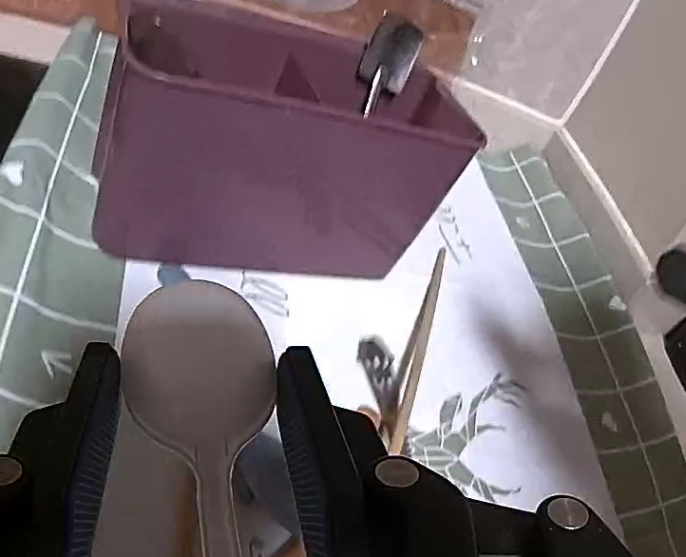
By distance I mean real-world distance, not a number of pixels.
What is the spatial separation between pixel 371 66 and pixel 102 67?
0.190 metres

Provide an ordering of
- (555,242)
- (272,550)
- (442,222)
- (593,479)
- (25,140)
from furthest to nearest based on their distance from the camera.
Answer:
(555,242) → (442,222) → (593,479) → (25,140) → (272,550)

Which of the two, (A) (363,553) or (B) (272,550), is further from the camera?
(B) (272,550)

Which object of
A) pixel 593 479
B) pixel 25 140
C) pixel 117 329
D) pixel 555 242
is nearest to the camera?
pixel 117 329

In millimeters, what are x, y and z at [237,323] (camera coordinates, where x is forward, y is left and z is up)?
(136, 25, -11)

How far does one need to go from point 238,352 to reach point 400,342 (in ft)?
0.686

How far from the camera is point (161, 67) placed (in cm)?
27.3

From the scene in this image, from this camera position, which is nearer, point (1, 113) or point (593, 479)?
point (1, 113)

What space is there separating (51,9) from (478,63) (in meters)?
0.370

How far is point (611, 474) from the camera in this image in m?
0.341

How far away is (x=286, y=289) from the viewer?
31.8 centimetres

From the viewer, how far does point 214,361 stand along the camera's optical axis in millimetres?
130

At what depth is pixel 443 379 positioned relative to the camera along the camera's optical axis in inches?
12.94

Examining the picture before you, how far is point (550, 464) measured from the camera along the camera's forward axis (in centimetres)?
32.4

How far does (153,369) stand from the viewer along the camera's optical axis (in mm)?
125

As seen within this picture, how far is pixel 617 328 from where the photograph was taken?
1.405 feet

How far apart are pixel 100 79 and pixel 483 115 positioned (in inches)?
13.58

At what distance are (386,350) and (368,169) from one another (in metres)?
0.102

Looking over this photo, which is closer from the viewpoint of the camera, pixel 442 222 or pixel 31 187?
pixel 31 187

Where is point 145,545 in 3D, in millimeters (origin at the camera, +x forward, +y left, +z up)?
(195, 68, -103)

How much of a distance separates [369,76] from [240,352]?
23.4cm

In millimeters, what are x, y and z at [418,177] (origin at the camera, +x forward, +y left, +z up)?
(296, -40, 50)

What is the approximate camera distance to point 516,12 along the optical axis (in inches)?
18.31
